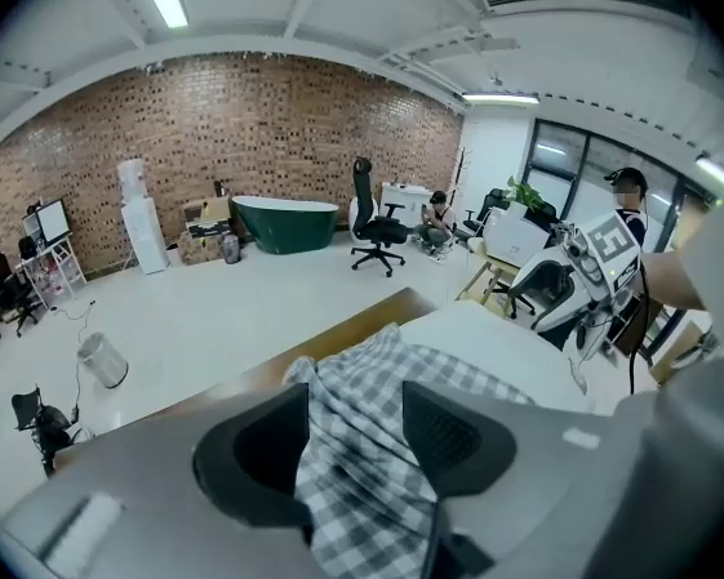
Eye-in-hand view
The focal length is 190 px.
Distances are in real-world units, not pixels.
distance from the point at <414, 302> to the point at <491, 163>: 4.61 m
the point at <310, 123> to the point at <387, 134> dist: 1.39 m
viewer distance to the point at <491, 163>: 3.30 m
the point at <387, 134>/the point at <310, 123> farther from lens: the point at <387, 134>
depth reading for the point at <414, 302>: 0.59 m
